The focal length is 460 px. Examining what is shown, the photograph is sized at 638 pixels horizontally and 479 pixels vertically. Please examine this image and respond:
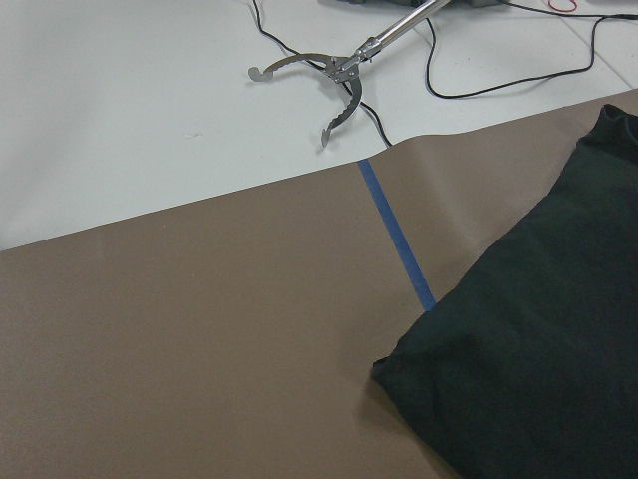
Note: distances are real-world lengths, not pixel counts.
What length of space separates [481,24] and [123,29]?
546 mm

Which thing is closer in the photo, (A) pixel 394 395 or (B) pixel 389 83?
(A) pixel 394 395

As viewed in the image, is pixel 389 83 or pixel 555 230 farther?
pixel 389 83

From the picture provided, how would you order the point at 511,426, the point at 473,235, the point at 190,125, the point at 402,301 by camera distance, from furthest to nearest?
the point at 190,125 → the point at 473,235 → the point at 402,301 → the point at 511,426

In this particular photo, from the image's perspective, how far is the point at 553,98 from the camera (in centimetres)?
59.9

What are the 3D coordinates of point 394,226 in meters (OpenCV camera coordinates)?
(0.060, -0.013, 0.373)

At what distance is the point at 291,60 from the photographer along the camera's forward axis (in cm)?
63.6

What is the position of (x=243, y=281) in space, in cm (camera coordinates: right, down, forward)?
(-5.8, 3.0, 35.3)

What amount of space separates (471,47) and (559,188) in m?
0.36

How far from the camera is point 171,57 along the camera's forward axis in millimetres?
675

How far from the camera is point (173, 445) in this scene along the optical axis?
0.29 m

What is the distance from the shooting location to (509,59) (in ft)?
2.11

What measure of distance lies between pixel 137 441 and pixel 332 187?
9.40 inches

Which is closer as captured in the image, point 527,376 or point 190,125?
point 527,376

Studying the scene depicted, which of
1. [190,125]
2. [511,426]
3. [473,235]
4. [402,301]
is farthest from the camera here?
[190,125]

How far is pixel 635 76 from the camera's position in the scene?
0.61m

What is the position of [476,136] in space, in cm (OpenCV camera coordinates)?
(14.2, -9.6, 42.1)

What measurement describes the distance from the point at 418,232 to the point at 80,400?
0.27 metres

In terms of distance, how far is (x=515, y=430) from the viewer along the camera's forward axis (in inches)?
11.20

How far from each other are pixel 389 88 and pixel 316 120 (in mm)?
113

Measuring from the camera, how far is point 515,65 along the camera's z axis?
24.99 inches

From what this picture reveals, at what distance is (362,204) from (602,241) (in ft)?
0.60

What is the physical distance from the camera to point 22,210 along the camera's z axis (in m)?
0.53
